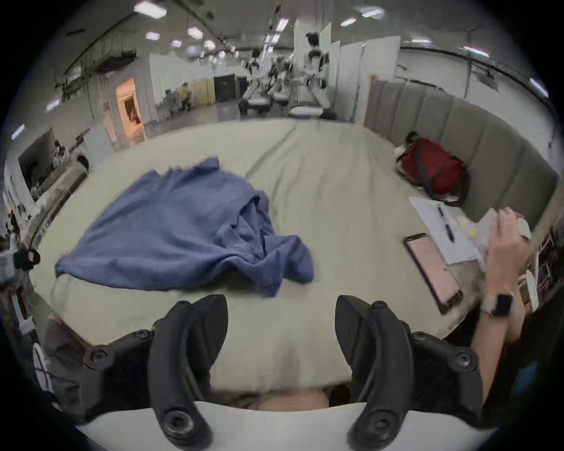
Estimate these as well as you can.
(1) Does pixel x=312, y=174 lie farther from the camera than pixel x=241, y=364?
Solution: Yes.
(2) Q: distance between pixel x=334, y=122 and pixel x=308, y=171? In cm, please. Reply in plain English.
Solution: They're about 74.8 cm apart.
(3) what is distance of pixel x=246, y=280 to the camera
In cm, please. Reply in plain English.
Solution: The depth is 21.9 cm.
